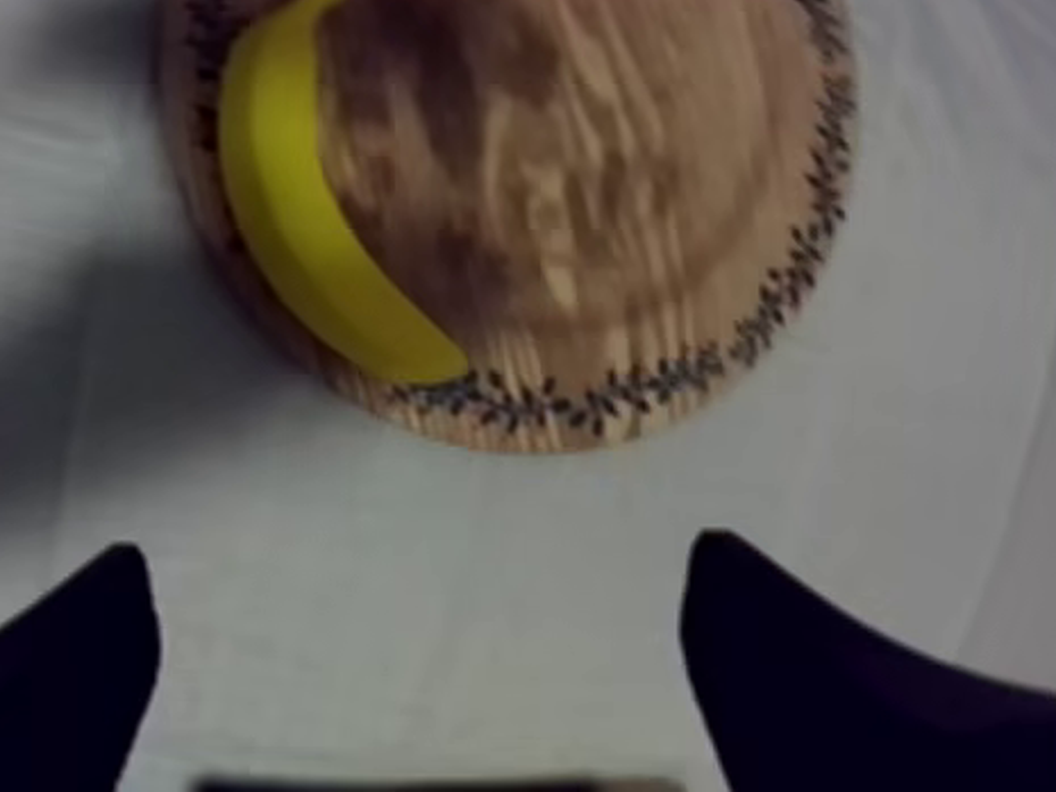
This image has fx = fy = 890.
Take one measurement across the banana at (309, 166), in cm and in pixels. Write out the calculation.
True size ≈ 12.6 cm
Edges: (261, 20), (380, 380)
Size in pixels = √((380 - 261)² + (380 - 20)²) = 379 px
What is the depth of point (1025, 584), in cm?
45.9
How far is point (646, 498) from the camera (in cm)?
37.8
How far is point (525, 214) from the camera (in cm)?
33.2
